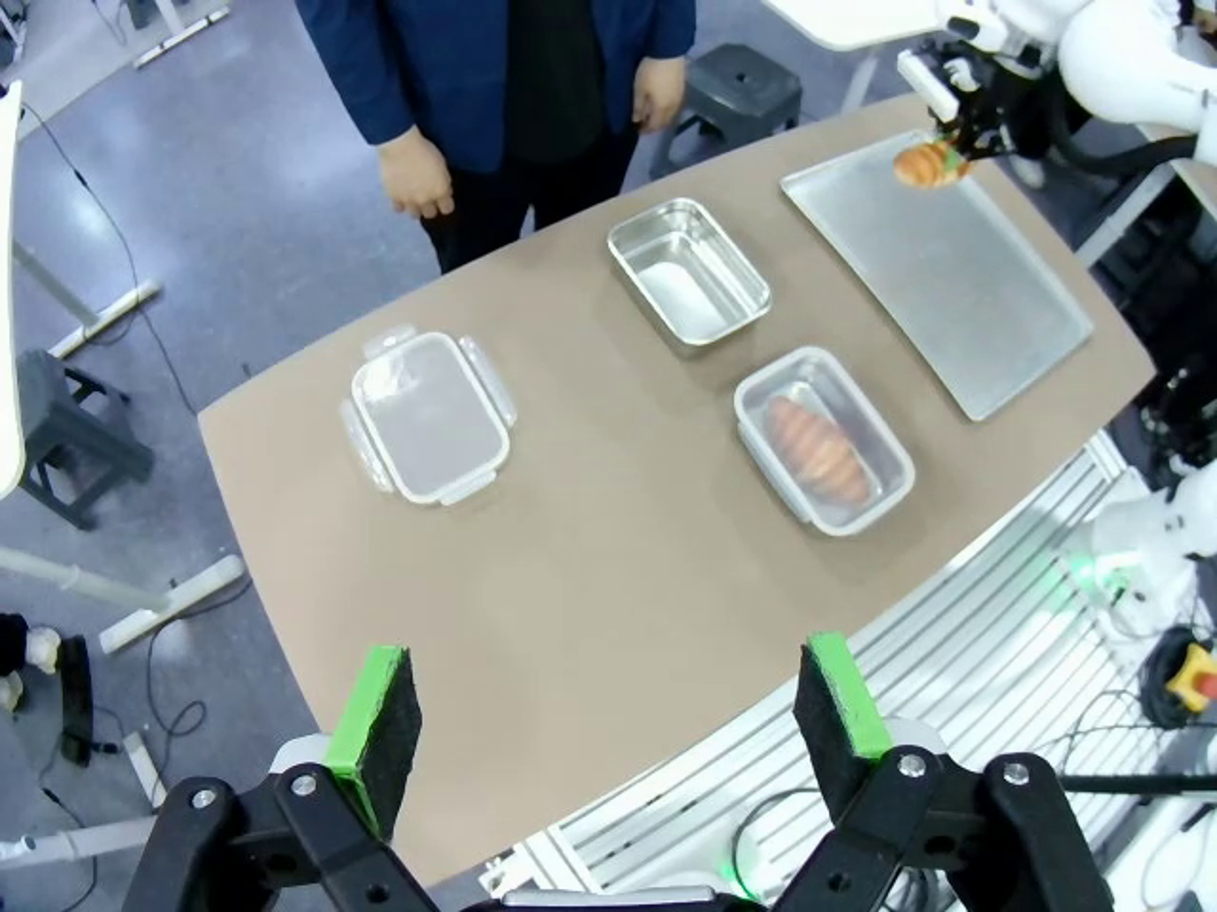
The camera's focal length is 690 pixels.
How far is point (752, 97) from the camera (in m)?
1.557
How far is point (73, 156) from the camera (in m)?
2.043
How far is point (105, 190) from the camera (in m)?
1.976
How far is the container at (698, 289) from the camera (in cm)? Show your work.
Physical size: about 17.8 cm
Edge pixels: (642, 213), (730, 331)
Apparent size = sqrt((730 - 642)^2 + (331 - 213)^2) = 147 px
Depth = focal length * physical size / apparent size = 690 * 17.8 / 147 = 83.6 cm
